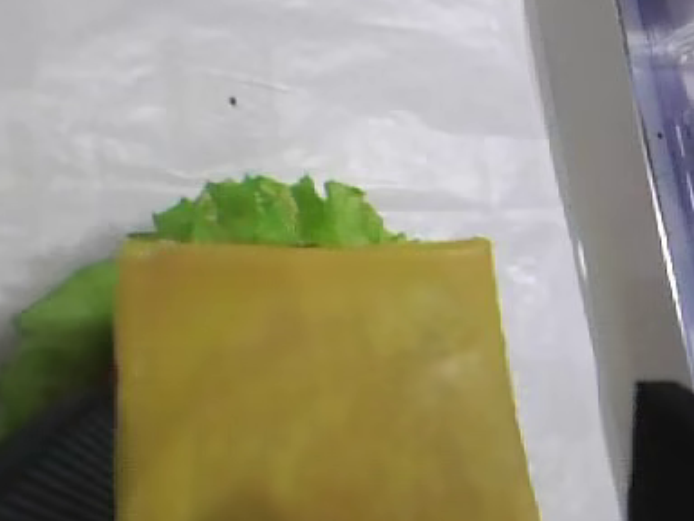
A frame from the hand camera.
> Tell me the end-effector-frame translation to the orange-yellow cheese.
To get to the orange-yellow cheese: 1.0 centimetres to the left, 2.1 centimetres down and 2.6 centimetres forward.
